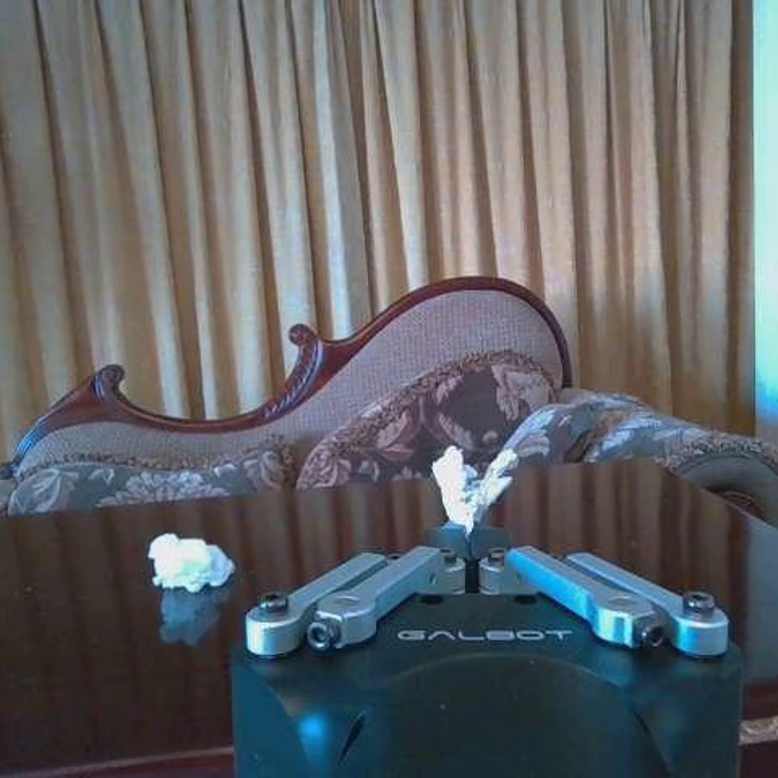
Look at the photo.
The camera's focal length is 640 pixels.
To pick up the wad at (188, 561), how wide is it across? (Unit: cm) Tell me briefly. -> The estimated width of the wad at (188, 561) is 3.9 centimetres.
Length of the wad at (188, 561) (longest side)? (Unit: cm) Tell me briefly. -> End to end, the wad at (188, 561) spans about 6.4 centimetres.
